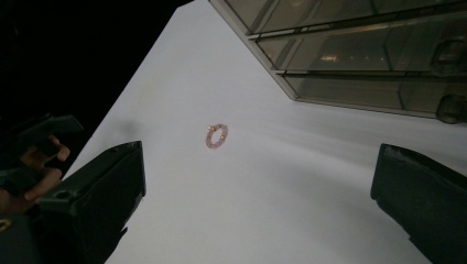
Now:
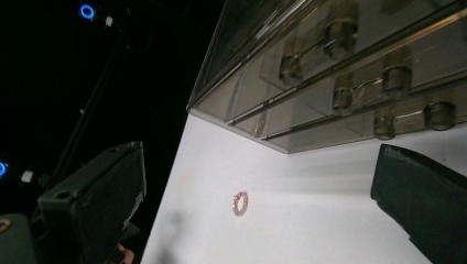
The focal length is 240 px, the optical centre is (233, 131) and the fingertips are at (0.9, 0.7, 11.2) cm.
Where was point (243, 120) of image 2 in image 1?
[269, 40]
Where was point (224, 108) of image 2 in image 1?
[253, 13]
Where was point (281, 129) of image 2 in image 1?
[304, 68]
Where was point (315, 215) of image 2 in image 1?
[310, 174]
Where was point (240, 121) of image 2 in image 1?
[265, 40]
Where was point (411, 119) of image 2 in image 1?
out of view
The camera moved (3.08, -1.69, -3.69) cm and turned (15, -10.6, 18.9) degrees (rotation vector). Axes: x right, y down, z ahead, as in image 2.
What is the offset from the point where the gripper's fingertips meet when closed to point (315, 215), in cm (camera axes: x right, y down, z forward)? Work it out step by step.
Same point in image 1: (310, 174)
Lens distortion: small
Corrected for the turn = (310, 174) rotated by (-15, 10.6, -18.9) degrees = (394, 209)
Parallax in x = 394 − 315 = 79 px
Pixels from centre = 394 − 233 = 161 px
Depth = (focal length × move right − pixels from centre × move ahead) / parallax = (240 × 3.08 − 161 × (-3.69)) / 79 = (739.2 − (-594.09)) / 79 = 1333.29 / 79 = 16.9 cm
Right of the camera = (x − centre x) × depth / focal length = (315 − 233) × 16.9 / 240 = 5.8 cm
Down from the camera = (y − centre y) × depth / focal length = (215 − 131) × 16.9 / 240 = 5.9 cm
From the fingertips = (right, down, depth) − fingertips = (5.8, 5.9, 16.9) − (0.9, 0.7, 11.2) = (4.9, 5.2, 5.7) cm
If I closed now, would that point be between the fingertips? no
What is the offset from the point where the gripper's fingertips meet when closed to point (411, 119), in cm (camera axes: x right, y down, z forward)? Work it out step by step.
Same point in image 1: out of view, so can't triangulate
Depth ≈ 12.1 cm
Right of the camera = (x − centre x) × depth / focal length = (411 − 233) × 12.1 / 240 = 9.0 cm
Down from the camera = (y − centre y) × depth / focal length = (119 − 131) × 12.1 / 240 = -0.6 cm
From the fingertips = (right, down, depth) − fingertips = (9.0, -0.6, 12.1) − (0.9, 0.7, 11.2) = (8.1, -1.3, 0.9) cm
If I closed now, would that point be between the fingertips? no
